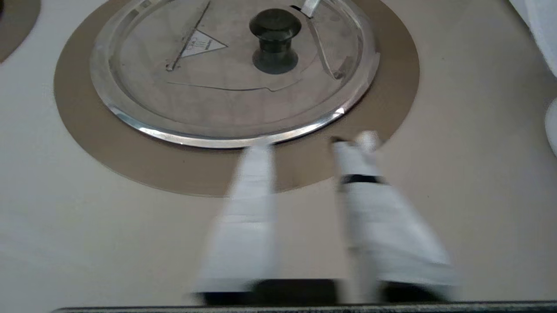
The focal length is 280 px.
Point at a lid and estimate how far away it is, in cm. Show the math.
Location: (226, 96)
Edges: (90, 74), (375, 74)
Span in pixels = 375 - 90 = 285 px
True span: about 22.9 cm
Depth = focal length * true span / span in pixels = 280 * 22.9 / 285 = 22.5 cm
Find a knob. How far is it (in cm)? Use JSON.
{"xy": [275, 39], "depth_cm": 22.6}
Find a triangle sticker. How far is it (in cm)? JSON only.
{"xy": [200, 43], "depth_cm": 25.1}
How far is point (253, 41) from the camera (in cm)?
25.0
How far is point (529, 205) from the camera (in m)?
0.16
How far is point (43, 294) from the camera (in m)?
0.14
